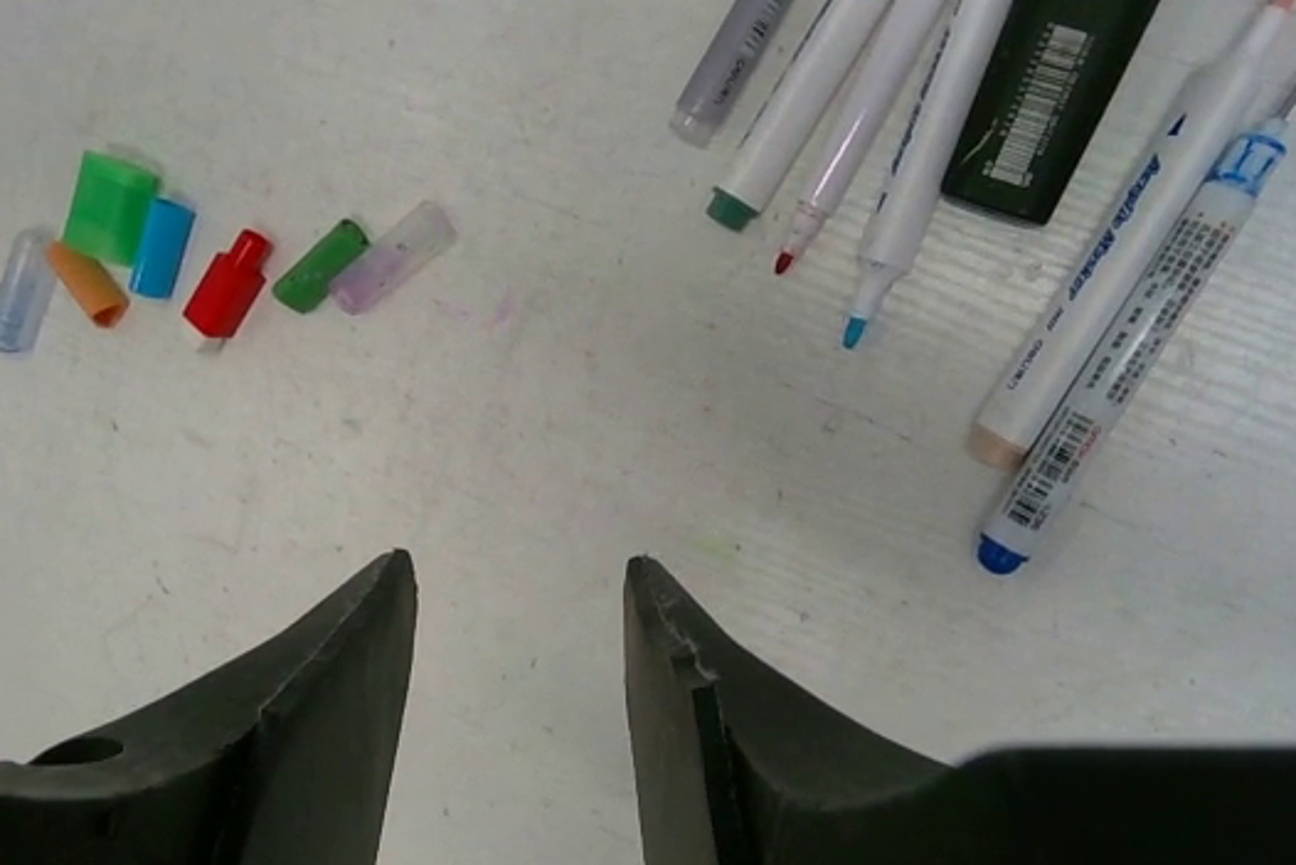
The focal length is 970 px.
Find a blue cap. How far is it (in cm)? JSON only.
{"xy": [171, 220], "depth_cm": 30.0}
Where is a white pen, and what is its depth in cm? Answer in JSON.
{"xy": [920, 1], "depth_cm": 21.3}
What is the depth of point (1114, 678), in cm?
22.1
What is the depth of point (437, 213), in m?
0.267
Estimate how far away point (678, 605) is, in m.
0.121
